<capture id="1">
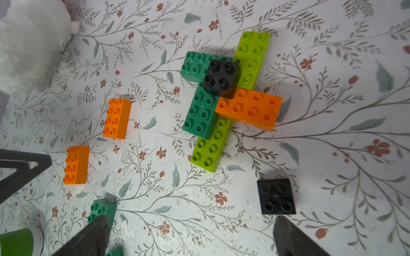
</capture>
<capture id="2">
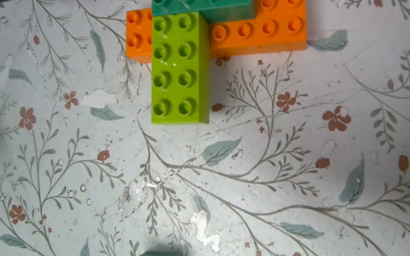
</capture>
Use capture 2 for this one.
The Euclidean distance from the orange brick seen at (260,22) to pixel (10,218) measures 26.1 centimetres.
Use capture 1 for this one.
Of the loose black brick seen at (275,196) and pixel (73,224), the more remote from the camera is pixel (73,224).
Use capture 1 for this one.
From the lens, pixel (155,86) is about 28.4 centimetres away.
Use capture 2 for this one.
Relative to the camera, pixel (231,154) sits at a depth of 19.0 centimetres.
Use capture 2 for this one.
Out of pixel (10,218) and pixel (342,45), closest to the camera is pixel (342,45).
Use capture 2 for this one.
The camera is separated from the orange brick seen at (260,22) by 16.8 centimetres.
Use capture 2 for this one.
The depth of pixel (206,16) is 17.0 centimetres.
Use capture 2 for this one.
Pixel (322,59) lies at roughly 17.2 centimetres from the camera.
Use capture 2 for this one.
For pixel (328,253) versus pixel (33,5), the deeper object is pixel (33,5).
